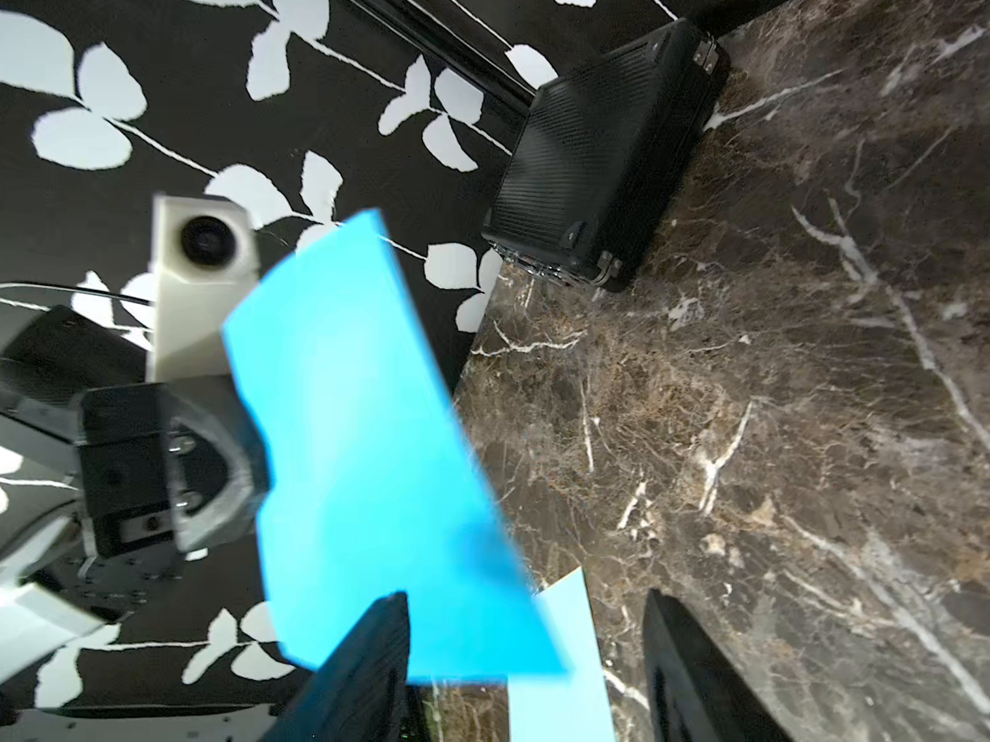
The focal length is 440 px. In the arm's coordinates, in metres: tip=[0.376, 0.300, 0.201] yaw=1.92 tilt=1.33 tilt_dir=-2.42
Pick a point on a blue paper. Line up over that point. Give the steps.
Blue paper: at (557, 711)
Spot straight below the gripper: (905, 672)
Gap right in the image ≈ -0.234 m
Gap up in the image ≈ -0.008 m
Image right, in the arm's axes = (cos(yaw), sin(yaw)) = (cos(1.92), sin(1.92)) = (-0.342, 0.940)
Image up, in the arm's axes = (-sin(yaw), cos(yaw)) = (-0.940, -0.342)
Move = gap right * image right + gap up * image up = -0.234 * (-0.342, 0.940) + (-0.008) * (-0.940, -0.342) = (0.088, -0.217) m
Target = tip + move = (0.376, 0.300) + (0.088, -0.217) = (0.464, 0.083) m
Distance to move = sqrt(0.088^2 + (-0.217)^2) = 0.234 m
Lined up before the move (within 0.02 m)? 0.234 >= 0.02, so no
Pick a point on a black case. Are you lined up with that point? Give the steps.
Black case: at (614, 124)
Spot straight below the gripper: (905, 672)
Gap right in the image ≈ -0.019 m
Gap up in the image ≈ 0.373 m
Image right, in the arm's axes = (cos(yaw), sin(yaw)) = (cos(1.92), sin(1.92)) = (-0.342, 0.940)
Image up, in the arm's axes = (-sin(yaw), cos(yaw)) = (-0.940, -0.342)
Move = gap right * image right + gap up * image up = -0.019 * (-0.342, 0.940) + 0.373 * (-0.940, -0.342) = (-0.344, -0.145) m
Target = tip + move = (0.376, 0.300) + (-0.344, -0.145) = (0.032, 0.155) m
Distance to move = sqrt((-0.344)^2 + (-0.145)^2) = 0.373 m
Lined up (within 0.02 m)? 0.373 >= 0.02, so no
